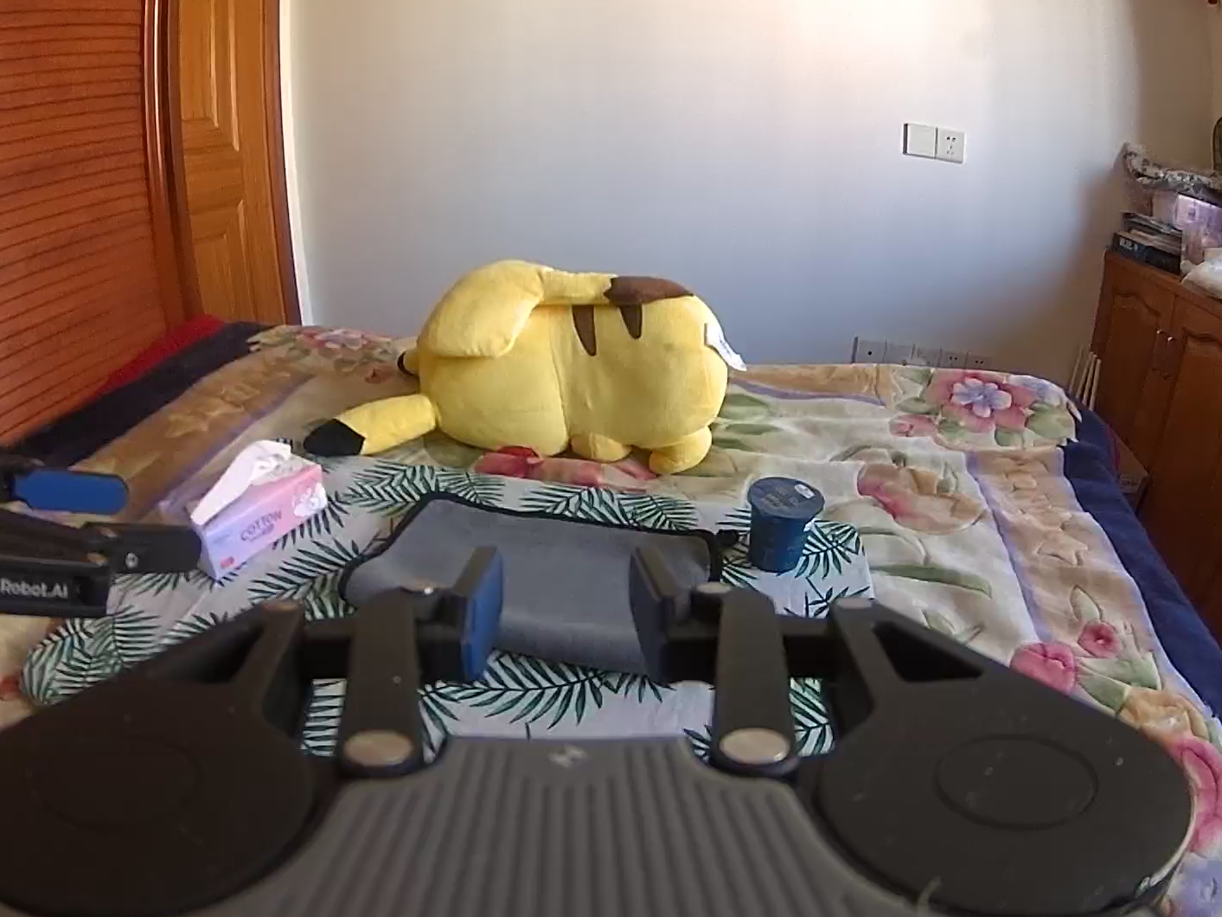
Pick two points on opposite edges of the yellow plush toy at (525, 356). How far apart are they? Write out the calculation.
Physical size ≈ 21.9 cm
Edge pixels: (521, 445), (530, 264)
Apparent size = √((530 − 521)² + (445 − 264)²) = 181 px
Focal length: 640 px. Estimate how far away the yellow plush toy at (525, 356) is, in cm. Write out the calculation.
Depth = focal length × physical size / apparent size = 640 × 21.9 / 181 = 77.4 cm
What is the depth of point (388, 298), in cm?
198.0
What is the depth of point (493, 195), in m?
1.750
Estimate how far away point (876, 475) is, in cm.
71.1
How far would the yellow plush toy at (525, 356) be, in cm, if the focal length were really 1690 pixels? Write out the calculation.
Depth = focal length × physical size / apparent size = 1690 × 21.9 / 181 = 204.5 cm
